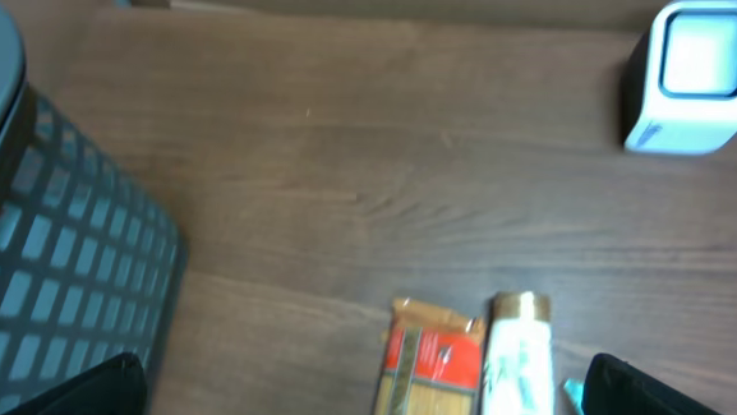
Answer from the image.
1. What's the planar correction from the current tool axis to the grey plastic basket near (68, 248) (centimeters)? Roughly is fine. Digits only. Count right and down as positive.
[-20, 6]
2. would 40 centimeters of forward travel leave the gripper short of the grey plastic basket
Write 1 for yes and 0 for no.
0
